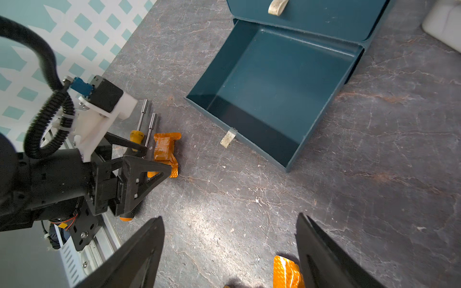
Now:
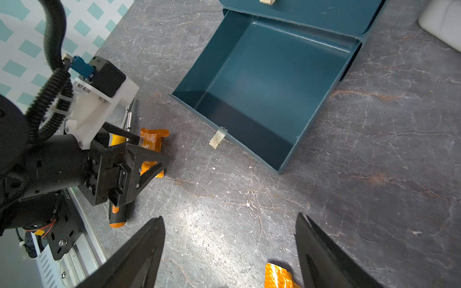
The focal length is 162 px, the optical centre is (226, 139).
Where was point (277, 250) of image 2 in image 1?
[285, 244]
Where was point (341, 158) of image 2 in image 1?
[346, 157]
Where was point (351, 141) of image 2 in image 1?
[356, 141]
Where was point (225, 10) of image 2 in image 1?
[235, 19]
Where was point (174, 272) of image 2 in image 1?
[187, 264]
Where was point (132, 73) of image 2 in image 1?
[147, 78]
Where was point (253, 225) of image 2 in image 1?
[262, 220]
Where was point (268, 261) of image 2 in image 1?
[276, 253]
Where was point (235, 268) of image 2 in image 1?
[245, 260]
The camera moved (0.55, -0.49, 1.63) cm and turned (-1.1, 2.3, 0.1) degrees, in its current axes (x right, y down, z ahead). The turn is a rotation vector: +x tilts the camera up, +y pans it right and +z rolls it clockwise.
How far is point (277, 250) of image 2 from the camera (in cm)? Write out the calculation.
Match in image 1: (285, 244)
Lens distortion: small, but non-square pixels can throw off triangulation
Estimated depth ≈ 20.0 cm
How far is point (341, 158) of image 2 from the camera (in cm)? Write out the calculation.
Match in image 1: (346, 157)
Lens distortion: small
Without the rotation = (346, 157) rotated by (1.1, -2.3, -0.1) degrees = (336, 153)
Parallax in x = 336 − 341 = -5 px, too small to triangulate
Estimated depth ≈ 20.6 cm
